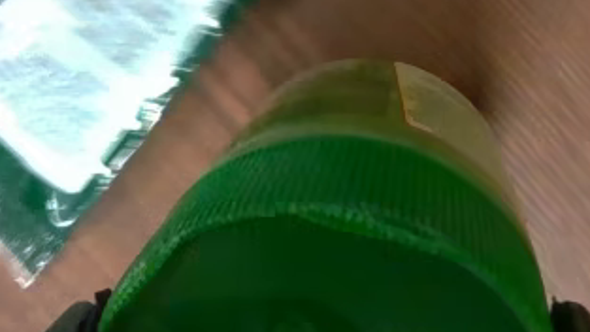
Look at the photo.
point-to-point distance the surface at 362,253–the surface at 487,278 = 1.6 centimeters
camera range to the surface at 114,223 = 20.3 centimeters
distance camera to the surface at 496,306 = 7.8 centimeters
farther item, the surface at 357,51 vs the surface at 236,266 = the surface at 357,51
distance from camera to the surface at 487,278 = 7.7 centimeters
